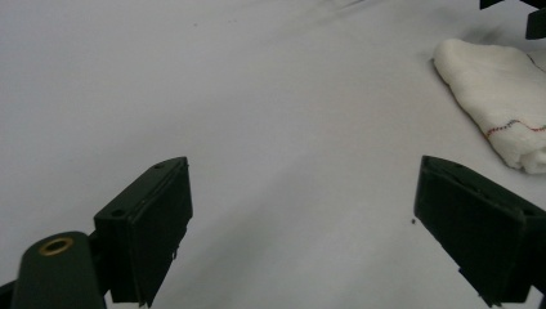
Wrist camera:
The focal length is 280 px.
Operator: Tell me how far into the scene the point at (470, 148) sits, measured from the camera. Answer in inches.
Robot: I'd say 8.5 inches.
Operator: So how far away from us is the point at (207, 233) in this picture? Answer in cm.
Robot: That's 14.7 centimetres.
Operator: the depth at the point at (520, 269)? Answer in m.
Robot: Around 0.063 metres.
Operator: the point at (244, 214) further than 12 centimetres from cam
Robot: Yes.
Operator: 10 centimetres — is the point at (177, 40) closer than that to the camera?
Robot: No.
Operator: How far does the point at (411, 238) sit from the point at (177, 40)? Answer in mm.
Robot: Looks like 232 millimetres.
